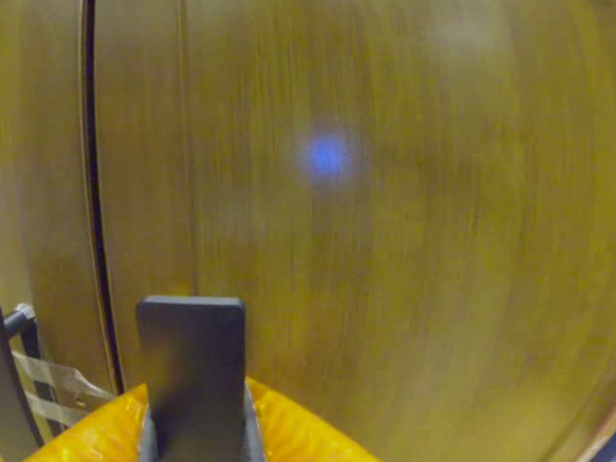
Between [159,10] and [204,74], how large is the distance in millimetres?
31

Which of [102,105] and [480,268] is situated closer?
[102,105]

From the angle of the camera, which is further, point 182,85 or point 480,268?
point 480,268

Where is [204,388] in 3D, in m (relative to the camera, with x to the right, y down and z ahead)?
(-0.029, 0.055, 0.108)

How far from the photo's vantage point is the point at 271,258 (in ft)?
0.43

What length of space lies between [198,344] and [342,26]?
12.0 cm

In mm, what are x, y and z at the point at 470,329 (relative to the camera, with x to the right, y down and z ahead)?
(68, 44, 147)

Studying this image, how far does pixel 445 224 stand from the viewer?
13.3 centimetres

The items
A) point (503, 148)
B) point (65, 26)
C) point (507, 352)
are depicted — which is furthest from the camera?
point (507, 352)

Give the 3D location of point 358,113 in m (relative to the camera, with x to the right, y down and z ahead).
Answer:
(0.018, -0.041, 0.120)

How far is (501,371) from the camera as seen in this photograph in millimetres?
156

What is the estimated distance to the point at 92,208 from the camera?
11.8 cm

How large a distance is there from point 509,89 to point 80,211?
0.532 ft

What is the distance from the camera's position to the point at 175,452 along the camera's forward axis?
0.11 meters

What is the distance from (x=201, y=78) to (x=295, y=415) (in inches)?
4.92

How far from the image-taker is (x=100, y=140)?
0.367 ft

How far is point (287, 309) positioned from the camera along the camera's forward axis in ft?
0.45

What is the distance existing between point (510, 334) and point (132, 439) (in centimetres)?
15.3

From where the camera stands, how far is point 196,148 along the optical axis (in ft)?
0.38

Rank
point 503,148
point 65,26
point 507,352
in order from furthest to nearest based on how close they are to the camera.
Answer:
point 507,352
point 503,148
point 65,26

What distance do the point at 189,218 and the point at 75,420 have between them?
4.84 inches

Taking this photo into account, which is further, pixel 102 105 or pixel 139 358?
pixel 139 358

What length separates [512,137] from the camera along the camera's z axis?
0.13 m
